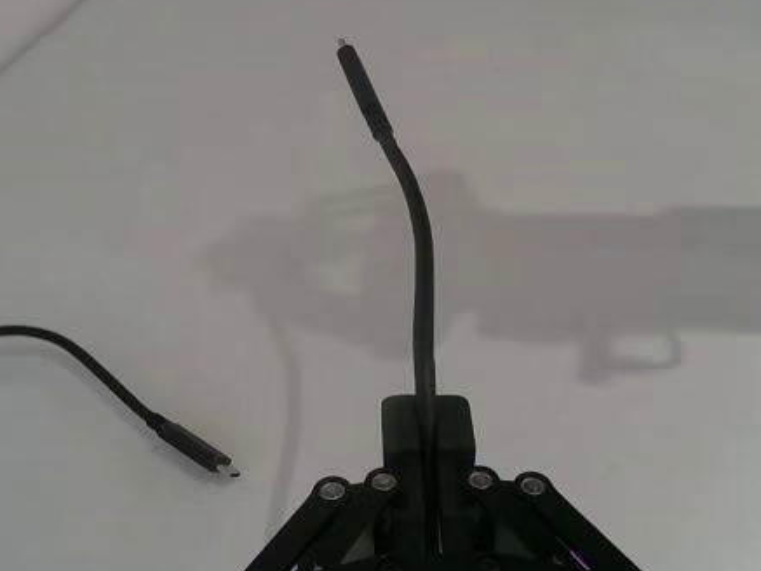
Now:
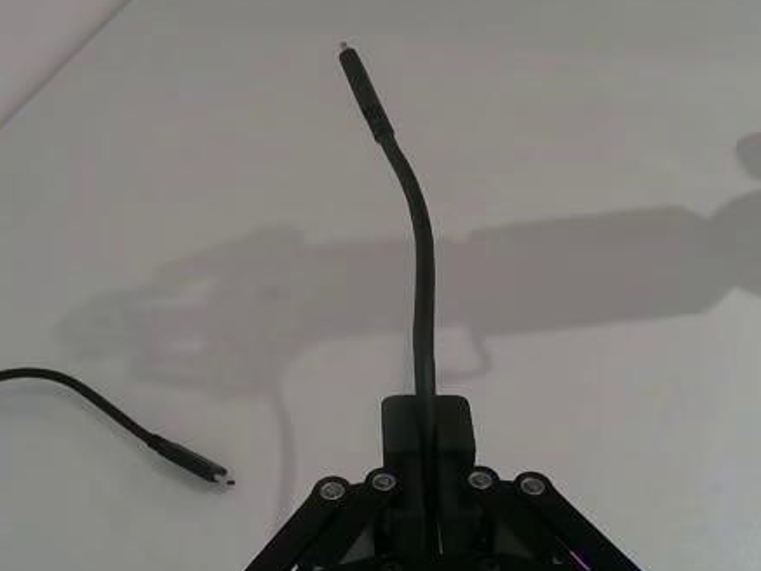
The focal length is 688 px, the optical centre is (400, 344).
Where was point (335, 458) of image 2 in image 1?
[338, 452]
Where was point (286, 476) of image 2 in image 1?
[288, 466]
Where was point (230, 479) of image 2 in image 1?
[234, 471]
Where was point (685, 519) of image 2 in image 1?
[723, 556]
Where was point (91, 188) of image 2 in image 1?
[107, 136]
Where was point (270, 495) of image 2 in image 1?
[272, 488]
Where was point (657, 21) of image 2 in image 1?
out of view
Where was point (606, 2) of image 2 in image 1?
out of view
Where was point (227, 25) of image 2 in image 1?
out of view
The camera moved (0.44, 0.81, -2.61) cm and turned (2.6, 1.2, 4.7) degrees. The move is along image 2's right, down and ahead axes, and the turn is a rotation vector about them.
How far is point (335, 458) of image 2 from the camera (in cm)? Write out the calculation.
Same point in image 1: (338, 452)
Lens distortion: small
Without the rotation = (338, 452) rotated by (-2.6, -1.2, -4.7) degrees = (333, 490)
Parallax in y = 490 - 458 = 32 px
Pixels from centre = 490 - 344 = 146 px
Depth = (focal length * move down - pixels from centre * move ahead) / parallax = (688 * 0.81 - 146 * (-2.61)) / 32 = (557.28 - (-381.06)) / 32 = 938.34 / 32 = 29.3 cm
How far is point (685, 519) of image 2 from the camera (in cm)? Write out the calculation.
Same point in image 1: (723, 556)
Lens distortion: small
Without the rotation = (723, 556) rotated by (-2.6, -1.2, -4.7) degrees = (728, 561)
Parallax in x = 728 - 685 = 43 px
Pixels from centre = 728 - 400 = 328 px
Depth = (focal length * move right - pixels from centre * move ahead) / parallax = (688 * 0.44 - 328 * (-2.61)) / 43 = (302.72 - (-856.08)) / 43 = 1158.8 / 43 = 26.9 cm
